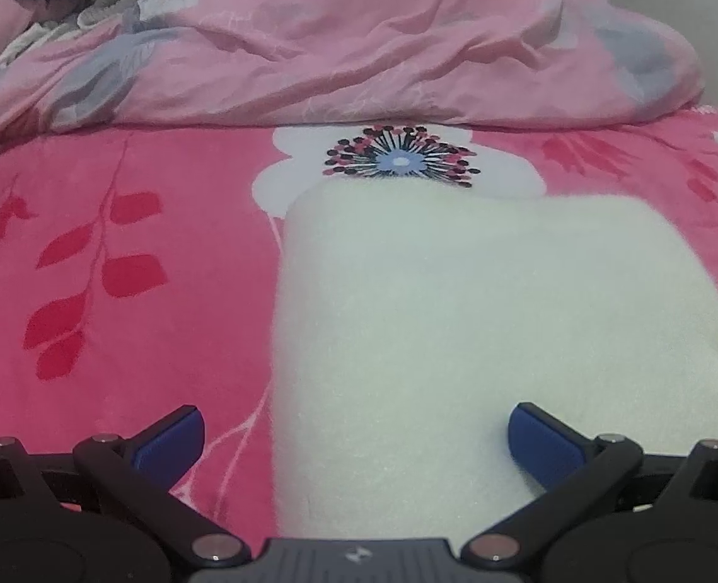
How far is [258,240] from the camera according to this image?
29.9 cm

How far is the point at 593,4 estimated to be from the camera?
0.493 m

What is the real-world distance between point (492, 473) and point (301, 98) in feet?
1.253

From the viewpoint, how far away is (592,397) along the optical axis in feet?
0.464

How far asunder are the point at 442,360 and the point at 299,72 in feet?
1.187

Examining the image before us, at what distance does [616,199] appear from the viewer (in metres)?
0.239

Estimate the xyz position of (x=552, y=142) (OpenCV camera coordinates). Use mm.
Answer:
(190, -147, 420)

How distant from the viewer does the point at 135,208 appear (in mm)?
330

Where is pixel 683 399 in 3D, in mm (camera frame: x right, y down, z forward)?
(117, 38, 138)

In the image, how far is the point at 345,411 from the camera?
0.141 meters

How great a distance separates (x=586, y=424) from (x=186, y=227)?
278 millimetres

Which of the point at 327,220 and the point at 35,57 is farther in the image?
the point at 35,57

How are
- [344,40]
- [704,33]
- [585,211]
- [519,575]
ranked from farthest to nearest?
[704,33] > [344,40] > [585,211] > [519,575]

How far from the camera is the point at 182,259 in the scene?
0.938ft

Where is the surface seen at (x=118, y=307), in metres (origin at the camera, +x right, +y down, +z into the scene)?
(-0.142, 0.009, 0.252)

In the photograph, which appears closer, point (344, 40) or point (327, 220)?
point (327, 220)

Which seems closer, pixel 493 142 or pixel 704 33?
pixel 493 142

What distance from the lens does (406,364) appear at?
15.3 centimetres

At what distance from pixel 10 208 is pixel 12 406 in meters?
0.241

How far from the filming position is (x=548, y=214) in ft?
0.750

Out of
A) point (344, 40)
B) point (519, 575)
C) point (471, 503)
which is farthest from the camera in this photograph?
point (344, 40)

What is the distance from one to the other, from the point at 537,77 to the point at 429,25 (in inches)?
5.00

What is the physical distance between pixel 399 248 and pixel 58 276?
0.231 metres
